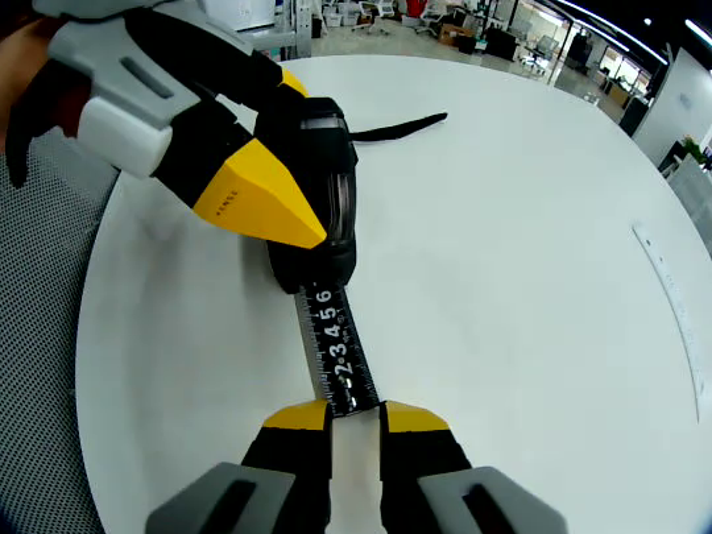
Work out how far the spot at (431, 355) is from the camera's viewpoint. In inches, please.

It's about 5.5 in away.

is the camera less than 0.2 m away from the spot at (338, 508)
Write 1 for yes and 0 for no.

1

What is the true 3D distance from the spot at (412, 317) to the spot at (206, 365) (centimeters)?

Estimated: 11.7 cm.

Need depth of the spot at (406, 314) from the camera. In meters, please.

Looks like 0.152 m.

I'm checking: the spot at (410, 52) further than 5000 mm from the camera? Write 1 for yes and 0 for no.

0

